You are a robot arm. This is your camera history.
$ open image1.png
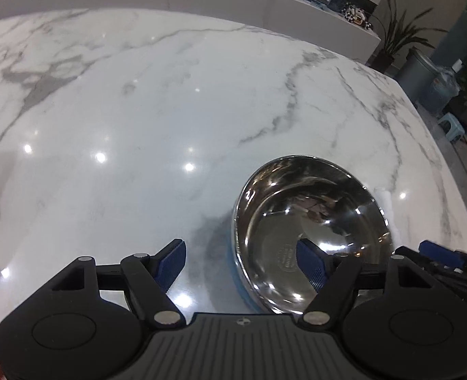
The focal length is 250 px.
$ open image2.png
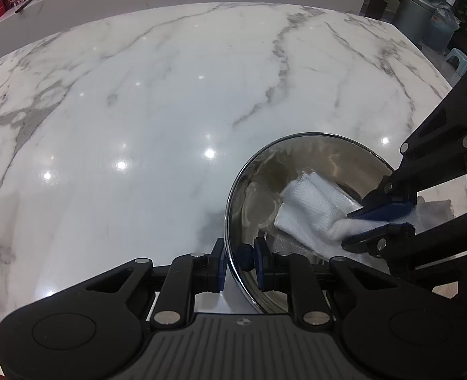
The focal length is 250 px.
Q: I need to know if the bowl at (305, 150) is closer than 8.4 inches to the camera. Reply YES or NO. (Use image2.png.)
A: YES
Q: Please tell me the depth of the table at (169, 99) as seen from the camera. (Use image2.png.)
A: Looks like 9.9 inches.
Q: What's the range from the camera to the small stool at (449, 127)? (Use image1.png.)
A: Maybe 57.4 inches.
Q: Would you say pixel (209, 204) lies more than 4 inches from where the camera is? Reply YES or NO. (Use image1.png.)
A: YES
